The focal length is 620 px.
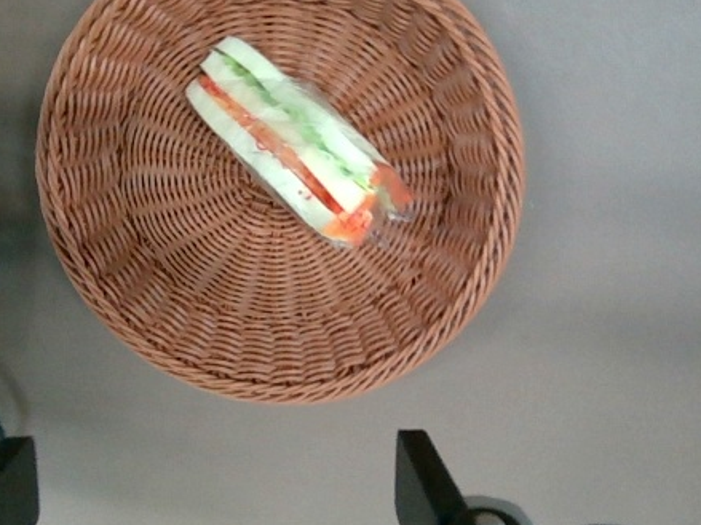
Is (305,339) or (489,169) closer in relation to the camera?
(489,169)

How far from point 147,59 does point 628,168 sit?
0.321m

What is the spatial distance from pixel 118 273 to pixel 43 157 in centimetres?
9.1

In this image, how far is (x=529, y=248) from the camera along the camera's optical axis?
1.436 feet

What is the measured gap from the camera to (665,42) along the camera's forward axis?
393mm

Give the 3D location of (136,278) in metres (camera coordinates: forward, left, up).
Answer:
(0.416, 0.147, -0.011)

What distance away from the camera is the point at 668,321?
456mm

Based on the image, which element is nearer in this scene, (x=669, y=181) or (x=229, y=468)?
(x=669, y=181)

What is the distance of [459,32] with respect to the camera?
13.15 inches

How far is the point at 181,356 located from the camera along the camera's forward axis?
41.4 cm

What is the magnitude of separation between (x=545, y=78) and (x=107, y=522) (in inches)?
19.18

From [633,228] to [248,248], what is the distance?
0.263 metres

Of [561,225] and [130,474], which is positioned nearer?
[561,225]

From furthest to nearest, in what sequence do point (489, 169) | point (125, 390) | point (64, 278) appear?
point (125, 390), point (64, 278), point (489, 169)

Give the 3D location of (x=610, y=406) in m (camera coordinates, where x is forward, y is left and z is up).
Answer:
(0.479, -0.192, -0.106)

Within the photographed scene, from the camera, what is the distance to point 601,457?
1.622 feet

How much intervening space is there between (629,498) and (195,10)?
1.579ft

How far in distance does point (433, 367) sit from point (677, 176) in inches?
8.30

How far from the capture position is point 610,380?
0.473m

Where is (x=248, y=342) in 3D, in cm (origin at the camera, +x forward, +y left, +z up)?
(43.4, 7.2, -5.6)

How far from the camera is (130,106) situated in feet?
1.286

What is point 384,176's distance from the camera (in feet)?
1.015

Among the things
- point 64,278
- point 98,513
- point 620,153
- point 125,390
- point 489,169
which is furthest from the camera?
point 98,513
